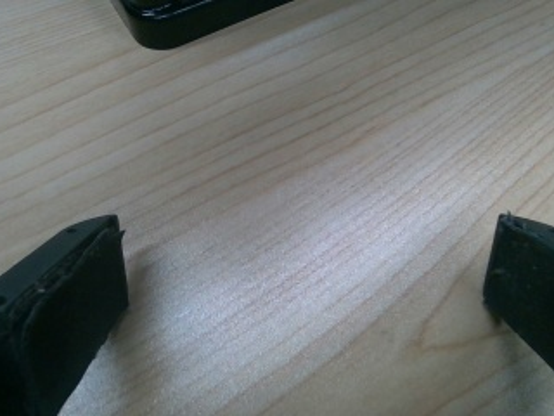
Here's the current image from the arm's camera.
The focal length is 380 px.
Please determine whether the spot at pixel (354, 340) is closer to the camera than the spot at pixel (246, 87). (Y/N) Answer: Y
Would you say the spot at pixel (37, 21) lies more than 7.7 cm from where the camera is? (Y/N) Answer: Y
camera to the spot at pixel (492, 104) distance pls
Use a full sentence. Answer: The spot at pixel (492, 104) is at a depth of 12.6 cm.
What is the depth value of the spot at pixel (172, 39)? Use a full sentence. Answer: Relative to the camera, the spot at pixel (172, 39) sits at a depth of 13.3 cm.
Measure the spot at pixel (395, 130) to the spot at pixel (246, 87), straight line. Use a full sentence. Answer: The straight-line distance between the spot at pixel (395, 130) and the spot at pixel (246, 87) is 5.1 cm.
